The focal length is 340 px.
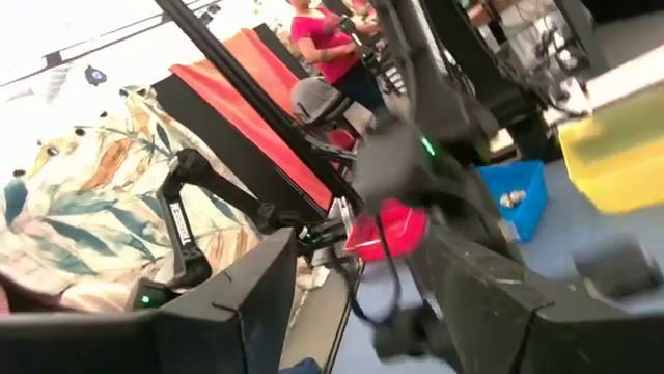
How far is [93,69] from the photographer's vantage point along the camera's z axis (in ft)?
8.008

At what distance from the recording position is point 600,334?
0.045 m

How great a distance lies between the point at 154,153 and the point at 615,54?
9.067 ft

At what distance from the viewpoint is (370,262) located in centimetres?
67.9

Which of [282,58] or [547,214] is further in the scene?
[282,58]

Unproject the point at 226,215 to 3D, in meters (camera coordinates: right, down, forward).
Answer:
(-0.623, 0.193, 2.015)

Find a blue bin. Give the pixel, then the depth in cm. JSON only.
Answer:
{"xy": [510, 197], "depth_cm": 51.2}

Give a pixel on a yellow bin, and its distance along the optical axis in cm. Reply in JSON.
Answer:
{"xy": [620, 145], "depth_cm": 45.4}

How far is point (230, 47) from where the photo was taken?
115.39 inches

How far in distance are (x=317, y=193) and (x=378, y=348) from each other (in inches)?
96.24

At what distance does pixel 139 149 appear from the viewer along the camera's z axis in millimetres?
1862

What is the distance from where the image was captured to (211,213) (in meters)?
1.977

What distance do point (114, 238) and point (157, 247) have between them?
206 millimetres

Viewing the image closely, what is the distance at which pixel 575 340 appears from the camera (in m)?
0.050

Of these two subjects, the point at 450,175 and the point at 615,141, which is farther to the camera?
the point at 615,141

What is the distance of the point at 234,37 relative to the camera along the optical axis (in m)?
2.984

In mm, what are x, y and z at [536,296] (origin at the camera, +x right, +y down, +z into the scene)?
(37, 20, 60)

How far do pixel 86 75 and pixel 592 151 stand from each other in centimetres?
292.6

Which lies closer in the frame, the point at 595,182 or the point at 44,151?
the point at 595,182
